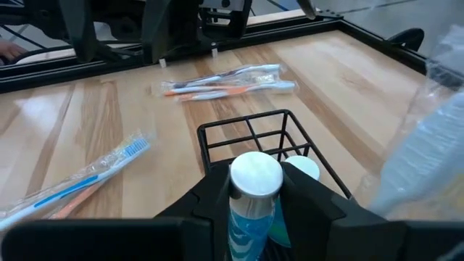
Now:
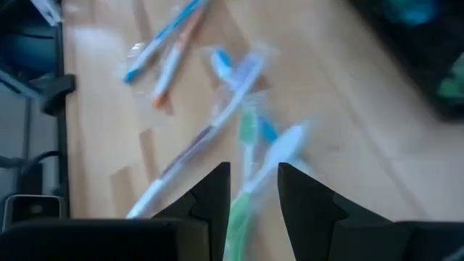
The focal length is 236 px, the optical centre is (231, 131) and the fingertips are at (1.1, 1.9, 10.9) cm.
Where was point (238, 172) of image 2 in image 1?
out of view
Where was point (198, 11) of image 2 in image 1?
[89, 189]
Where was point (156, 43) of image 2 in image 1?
[32, 210]
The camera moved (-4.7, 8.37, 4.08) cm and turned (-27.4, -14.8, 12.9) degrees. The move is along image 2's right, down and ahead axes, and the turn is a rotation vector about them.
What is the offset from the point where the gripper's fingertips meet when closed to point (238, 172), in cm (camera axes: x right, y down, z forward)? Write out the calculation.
In image 1: out of view, so can't triangulate
Depth ≈ 18.4 cm
Right of the camera = (x - centre x) · depth / focal length = (238 - 231) · 18.4 / 236 = 0.5 cm
Down from the camera = (y - centre y) · depth / focal length = (172 - 131) · 18.4 / 236 = 3.2 cm
From the fingertips = (right, down, depth) - fingertips = (0.5, 3.2, 18.4) - (1.1, 1.9, 10.9) = (-0.6, 1.3, 7.5) cm
Is that point where the fingertips would close? no
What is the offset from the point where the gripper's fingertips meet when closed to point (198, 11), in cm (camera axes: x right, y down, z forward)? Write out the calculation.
In image 1: (89, 189)
Lens distortion: small
Corrected for the turn = (89, 189) rotated by (27.4, 14.8, -12.9) degrees = (167, 95)
Disparity in y = 95 - 11 = 84 px
Pixels from centre = 95 - 131 = -36 px
Depth = (focal length · move down - pixels from centre · move ahead) / disparity = (236 · 8.37 - (-36) · 4.08) / 84 = (1975.32 - (-146.88)) / 84 = 2122.2 / 84 = 25.3 cm
Right of the camera = (x - centre x) · depth / focal length = (198 - 231) · 25.3 / 236 = -3.5 cm
Down from the camera = (y - centre y) · depth / focal length = (11 - 131) · 25.3 / 236 = -12.9 cm
From the fingertips = (right, down, depth) - fingertips = (-3.5, -12.9, 25.3) - (1.1, 1.9, 10.9) = (-4.6, -14.8, 14.4) cm
Is that point where the fingertips would close? no
